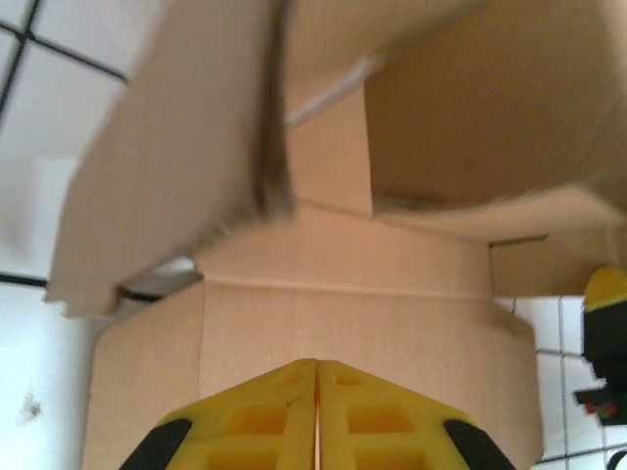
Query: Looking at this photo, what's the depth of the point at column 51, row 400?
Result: I'd say 150 millimetres.
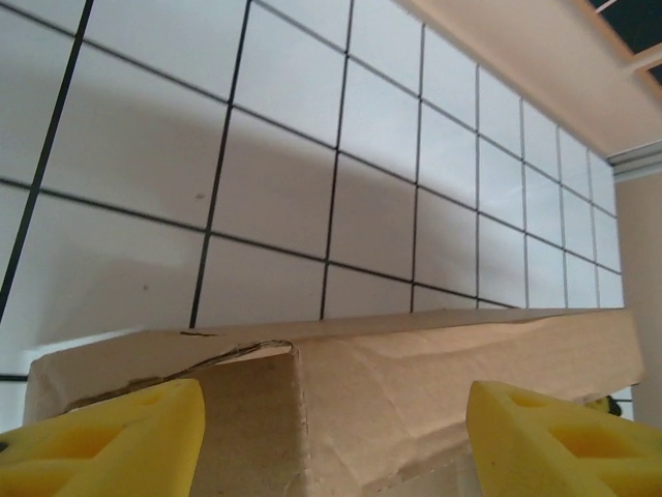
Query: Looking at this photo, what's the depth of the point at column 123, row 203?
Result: I'd say 251 millimetres.
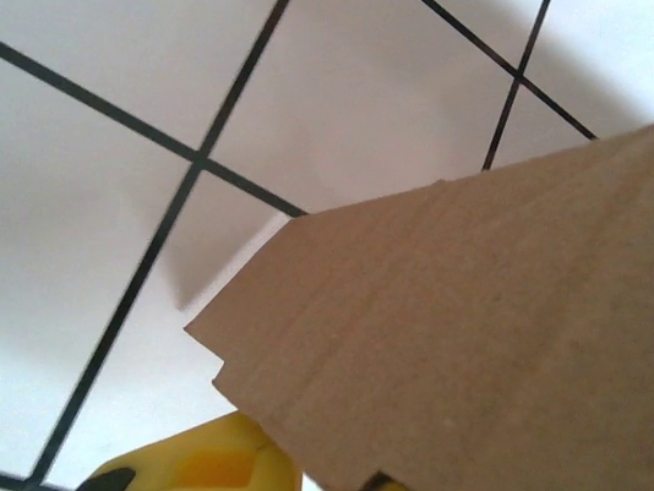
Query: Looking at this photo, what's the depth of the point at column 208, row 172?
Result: I'd say 148 millimetres.
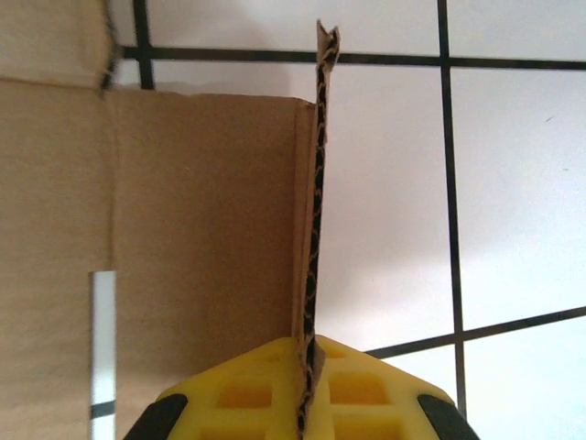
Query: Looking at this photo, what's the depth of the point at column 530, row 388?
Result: I'd say 144 millimetres.
